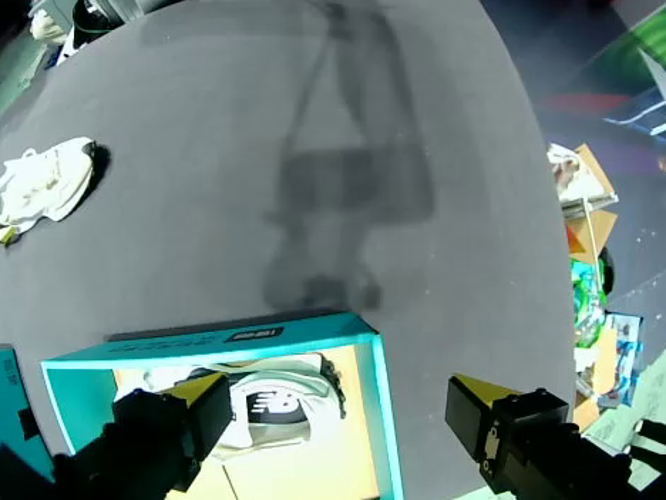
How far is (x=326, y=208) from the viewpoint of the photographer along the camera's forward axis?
0.370 meters

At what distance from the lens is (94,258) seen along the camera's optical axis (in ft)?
1.136

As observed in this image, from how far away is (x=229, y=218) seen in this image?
1.189 feet

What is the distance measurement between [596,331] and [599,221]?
40.6 cm

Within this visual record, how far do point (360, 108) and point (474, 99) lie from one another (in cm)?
19.1

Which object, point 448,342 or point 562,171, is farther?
point 562,171

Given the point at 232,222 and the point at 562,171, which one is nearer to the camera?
the point at 232,222

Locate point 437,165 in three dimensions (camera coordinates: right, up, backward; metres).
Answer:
(0.141, 0.117, -0.384)

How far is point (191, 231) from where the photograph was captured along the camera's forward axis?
0.358 metres

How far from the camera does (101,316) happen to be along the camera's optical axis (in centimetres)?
33.9

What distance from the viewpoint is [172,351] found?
23.9 cm

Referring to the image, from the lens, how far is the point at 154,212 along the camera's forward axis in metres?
0.358

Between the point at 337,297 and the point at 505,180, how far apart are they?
300 mm

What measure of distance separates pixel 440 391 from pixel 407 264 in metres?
0.180

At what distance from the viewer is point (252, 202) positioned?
366mm

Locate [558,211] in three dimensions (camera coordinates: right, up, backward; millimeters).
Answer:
(368, 71, -392)

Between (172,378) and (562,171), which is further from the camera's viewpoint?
(562,171)
